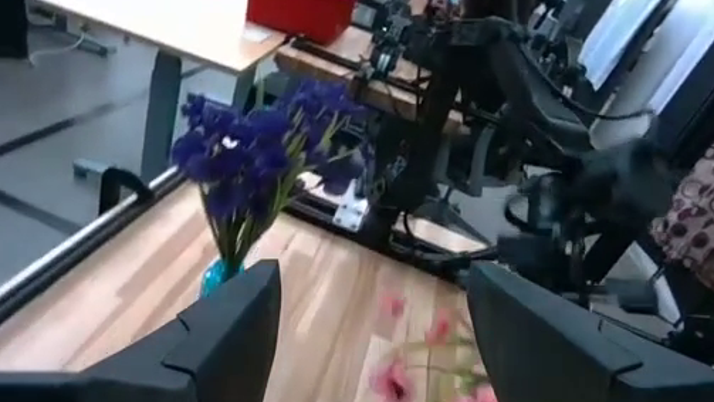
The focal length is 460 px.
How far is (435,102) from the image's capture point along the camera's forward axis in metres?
0.727

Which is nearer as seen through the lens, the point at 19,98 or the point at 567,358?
the point at 567,358

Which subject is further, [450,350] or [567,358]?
[450,350]

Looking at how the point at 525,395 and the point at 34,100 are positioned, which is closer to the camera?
the point at 525,395

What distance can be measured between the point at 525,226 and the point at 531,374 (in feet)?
1.562

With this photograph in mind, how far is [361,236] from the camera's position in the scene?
86.2 centimetres

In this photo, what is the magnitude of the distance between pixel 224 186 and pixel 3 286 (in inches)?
14.42

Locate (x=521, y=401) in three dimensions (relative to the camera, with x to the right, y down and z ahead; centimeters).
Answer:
(3.0, 3.6, 8.4)

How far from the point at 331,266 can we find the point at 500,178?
1560 mm

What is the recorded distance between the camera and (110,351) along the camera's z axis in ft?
1.703

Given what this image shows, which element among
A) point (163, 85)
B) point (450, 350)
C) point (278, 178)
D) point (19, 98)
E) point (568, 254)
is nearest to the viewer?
point (278, 178)

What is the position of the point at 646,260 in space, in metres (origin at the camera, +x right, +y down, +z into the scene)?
(2.028, 0.418, 3.285)

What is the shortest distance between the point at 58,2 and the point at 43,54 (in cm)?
186.6

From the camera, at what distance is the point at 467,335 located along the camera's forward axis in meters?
0.749

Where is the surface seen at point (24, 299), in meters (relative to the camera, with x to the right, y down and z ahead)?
(-0.397, 0.117, 0.528)

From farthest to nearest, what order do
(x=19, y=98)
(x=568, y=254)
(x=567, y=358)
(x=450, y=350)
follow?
(x=19, y=98), (x=450, y=350), (x=568, y=254), (x=567, y=358)

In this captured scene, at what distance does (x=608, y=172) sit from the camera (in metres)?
0.501

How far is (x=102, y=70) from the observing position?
3035 millimetres

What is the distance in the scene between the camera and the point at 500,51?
608mm

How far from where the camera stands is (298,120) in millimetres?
371

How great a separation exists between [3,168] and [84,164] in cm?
32.0

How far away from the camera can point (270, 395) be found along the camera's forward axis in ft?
1.779

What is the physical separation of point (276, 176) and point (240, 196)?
1.58 inches
